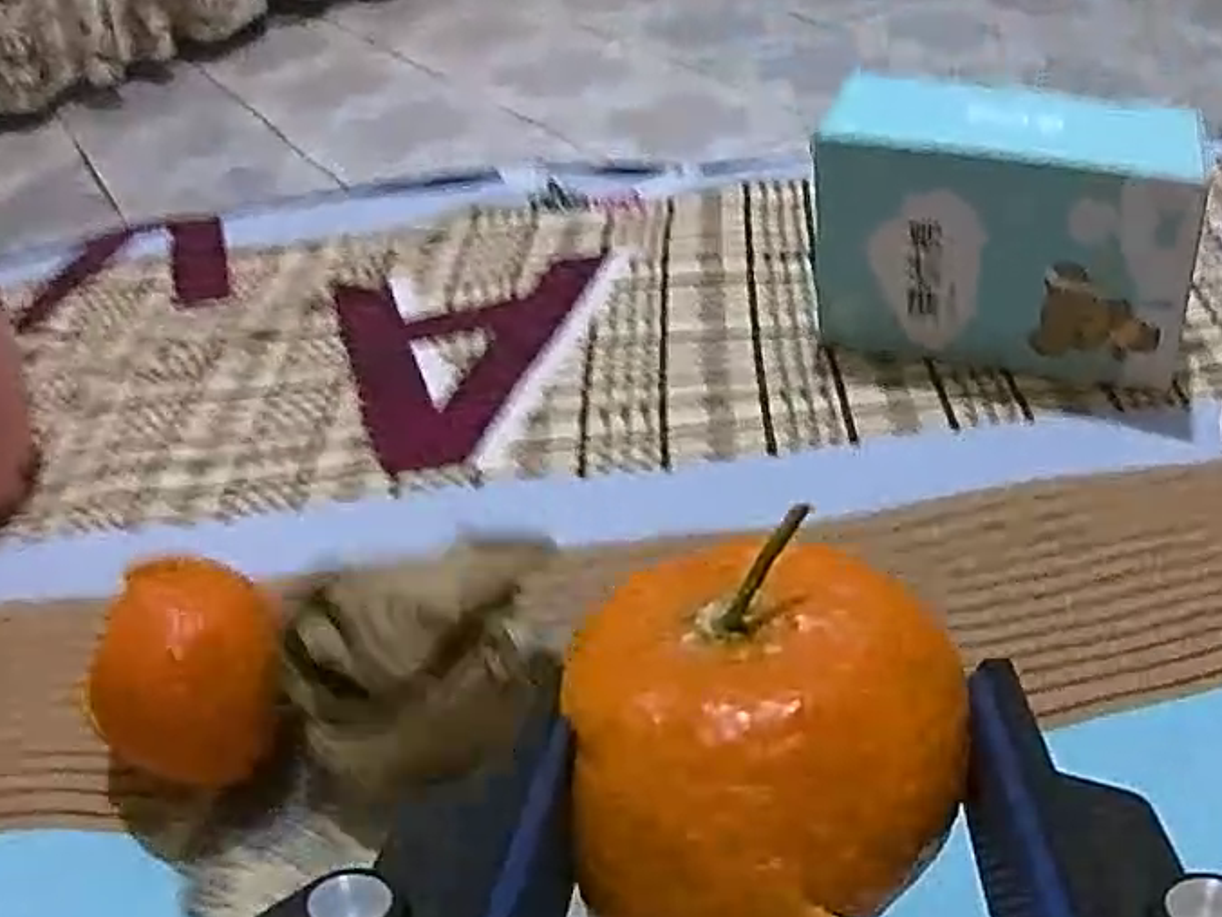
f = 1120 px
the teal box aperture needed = 0.11 m
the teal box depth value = 0.30 m
